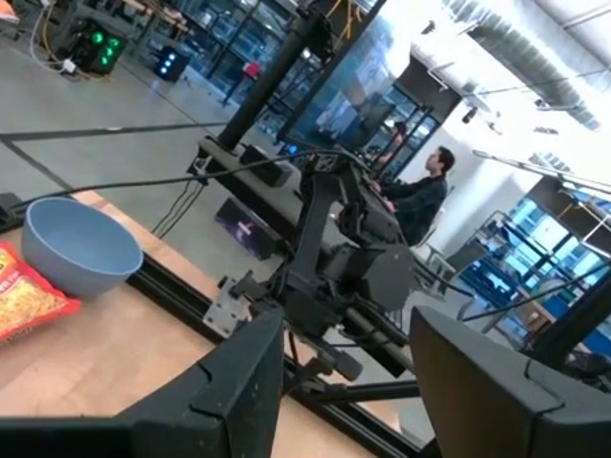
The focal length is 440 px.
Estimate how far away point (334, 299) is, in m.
0.53
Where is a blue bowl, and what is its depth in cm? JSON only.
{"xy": [81, 249], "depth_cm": 59.3}
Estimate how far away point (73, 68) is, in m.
3.90
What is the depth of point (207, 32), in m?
4.94
